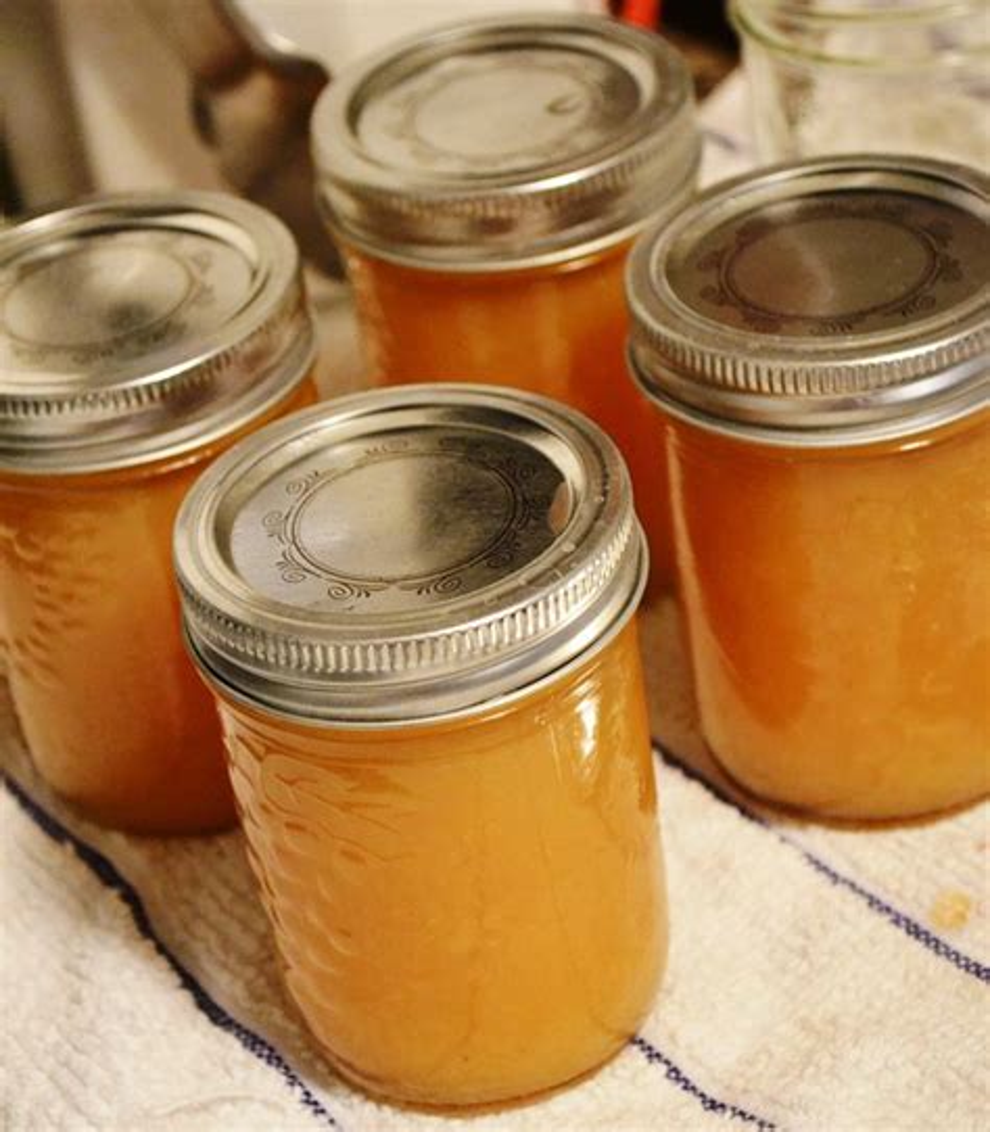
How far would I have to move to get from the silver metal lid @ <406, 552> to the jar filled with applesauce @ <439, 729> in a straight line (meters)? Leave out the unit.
0.034

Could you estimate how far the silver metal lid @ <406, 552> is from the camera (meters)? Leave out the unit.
0.464

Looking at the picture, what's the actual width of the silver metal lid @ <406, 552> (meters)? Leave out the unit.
0.072

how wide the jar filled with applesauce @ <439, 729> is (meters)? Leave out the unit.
0.066

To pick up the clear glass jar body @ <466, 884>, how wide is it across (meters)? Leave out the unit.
0.063

